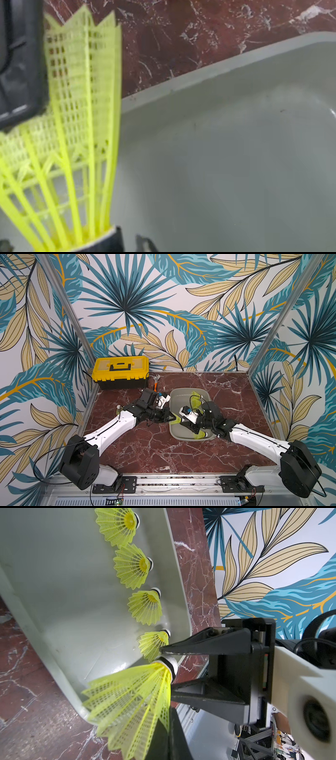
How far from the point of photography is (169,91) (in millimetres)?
218

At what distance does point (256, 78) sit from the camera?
27.8 cm

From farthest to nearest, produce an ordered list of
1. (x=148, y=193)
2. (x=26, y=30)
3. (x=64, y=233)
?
(x=148, y=193) → (x=64, y=233) → (x=26, y=30)

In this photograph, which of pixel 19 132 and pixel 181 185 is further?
pixel 181 185

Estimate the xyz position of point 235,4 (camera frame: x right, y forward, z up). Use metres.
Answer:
(0.067, 0.357, 0.119)

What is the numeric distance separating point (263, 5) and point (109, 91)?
312 mm

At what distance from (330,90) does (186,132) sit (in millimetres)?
128

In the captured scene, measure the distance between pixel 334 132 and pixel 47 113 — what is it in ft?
0.943

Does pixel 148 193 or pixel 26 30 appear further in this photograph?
pixel 148 193

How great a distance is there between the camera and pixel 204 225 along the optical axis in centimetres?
25.9

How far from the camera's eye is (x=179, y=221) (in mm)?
253

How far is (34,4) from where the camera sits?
6.2 cm

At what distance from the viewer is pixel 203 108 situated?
0.894 feet

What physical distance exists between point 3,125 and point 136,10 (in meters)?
0.266

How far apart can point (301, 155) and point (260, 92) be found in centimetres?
5.4

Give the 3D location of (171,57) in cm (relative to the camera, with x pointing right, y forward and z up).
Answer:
(0.1, 30.7, 6.0)

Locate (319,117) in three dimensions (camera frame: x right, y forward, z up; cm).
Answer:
(12.0, 32.4, 1.0)

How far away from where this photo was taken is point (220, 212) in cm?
26.6

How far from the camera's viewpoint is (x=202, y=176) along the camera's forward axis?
271mm

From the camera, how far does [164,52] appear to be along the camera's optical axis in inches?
12.05

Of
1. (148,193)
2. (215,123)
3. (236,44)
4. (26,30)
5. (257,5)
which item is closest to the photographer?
(26,30)

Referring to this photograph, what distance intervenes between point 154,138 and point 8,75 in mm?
196

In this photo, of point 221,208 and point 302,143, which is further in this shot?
point 302,143
